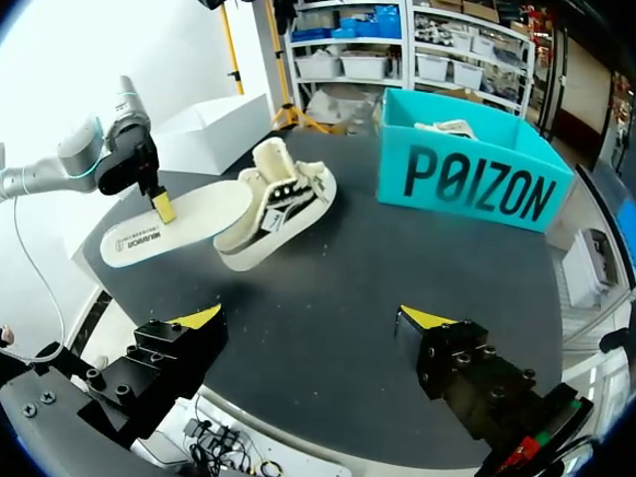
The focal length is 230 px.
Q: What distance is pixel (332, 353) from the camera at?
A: Roughly 25.8 cm.
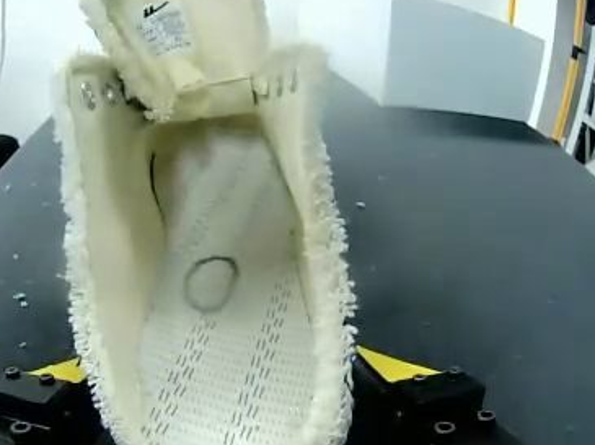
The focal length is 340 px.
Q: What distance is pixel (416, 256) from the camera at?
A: Roughly 17.9 cm.
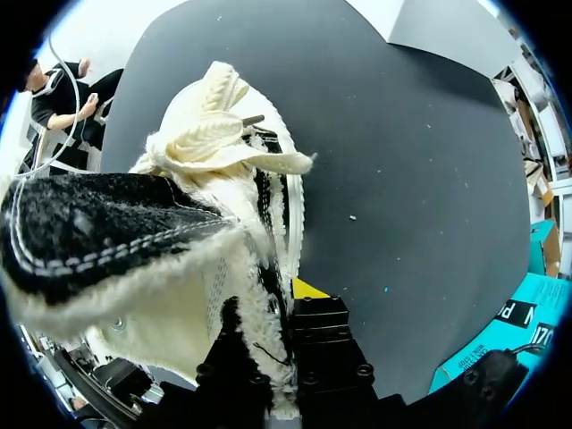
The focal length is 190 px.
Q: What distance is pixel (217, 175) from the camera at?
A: Roughly 6.9 cm.
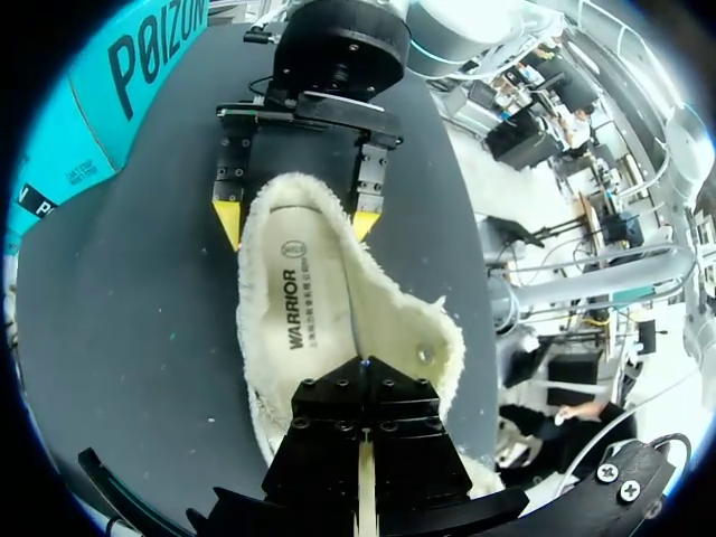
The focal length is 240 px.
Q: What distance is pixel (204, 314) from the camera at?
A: Roughly 14.0 cm.
